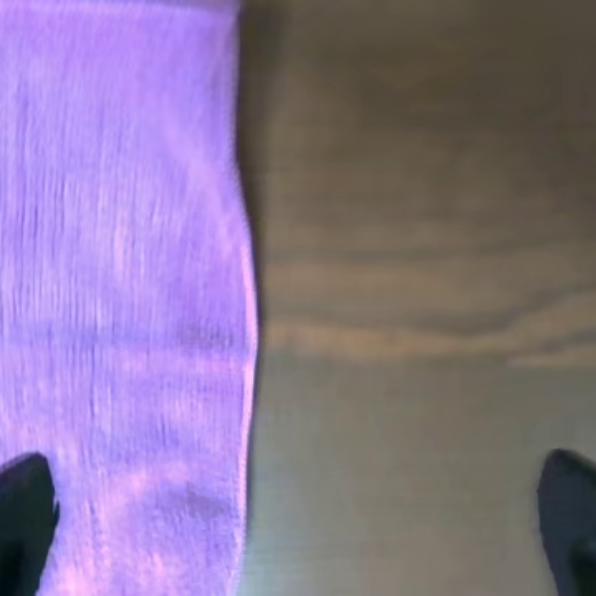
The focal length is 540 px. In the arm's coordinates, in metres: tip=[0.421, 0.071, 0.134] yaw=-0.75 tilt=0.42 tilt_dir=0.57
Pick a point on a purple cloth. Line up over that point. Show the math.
Purple cloth: pixel (12, 312)
Where the gripper would land: (253, 368)
Gap right in the picture ≈ -0.102 m
Gap up in the picture ≈ 0.025 m
Picture right, in the arm's axes = (cos(yaw), sin(yaw)) = (cos(-0.75), sin(-0.75)) = (0.732, -0.682)
Picture up, in the arm's axes = (-sin(yaw), cos(yaw)) = (0.682, 0.732)
Move = gap right * picture right + gap up * picture up = -0.102 * (0.732, -0.682) + 0.025 * (0.682, 0.732) = (-0.058, 0.088) m
Goal = tip + move = (0.421, 0.071) + (-0.058, 0.088) = (0.363, 0.159) m
Distance to move = sqrt((-0.058)^2 + 0.088^2) = 0.105 m
Already lined up (within 0.02 m)? 0.105 >= 0.02, so no
